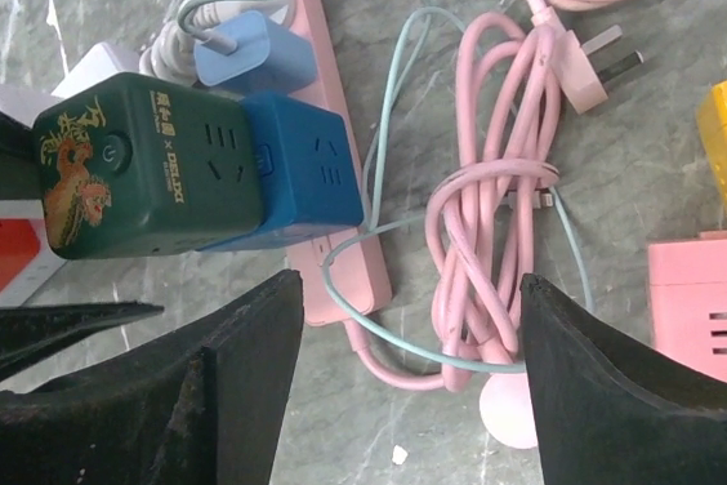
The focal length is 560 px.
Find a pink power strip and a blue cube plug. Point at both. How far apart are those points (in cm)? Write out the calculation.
Pink power strip: at (361, 276), depth: about 28.4 cm
Blue cube plug: at (270, 63), depth: about 26.1 cm
Difference in the image plane: about 10.9 cm
Depth difference = 28.4 - 26.1 = 2.3 cm
Distance = sqrt(difference in the image plane^2 + depth difference^2) = sqrt(10.9^2 + 2.3^2) = 11.1 cm
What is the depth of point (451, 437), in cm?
29.6
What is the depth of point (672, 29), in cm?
26.6
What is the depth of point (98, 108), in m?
0.188
